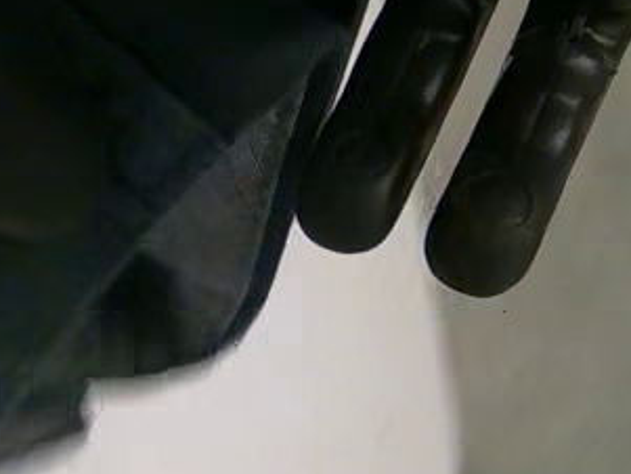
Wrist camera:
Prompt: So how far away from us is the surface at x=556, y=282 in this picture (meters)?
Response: 0.68 meters.

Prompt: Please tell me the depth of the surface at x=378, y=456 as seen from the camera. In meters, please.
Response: 0.60 meters.

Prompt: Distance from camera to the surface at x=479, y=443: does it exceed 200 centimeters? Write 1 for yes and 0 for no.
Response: 0

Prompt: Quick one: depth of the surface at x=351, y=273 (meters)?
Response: 0.60 meters.

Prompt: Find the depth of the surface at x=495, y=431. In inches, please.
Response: 29 inches.

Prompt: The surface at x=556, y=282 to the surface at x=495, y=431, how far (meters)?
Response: 0.14 meters.

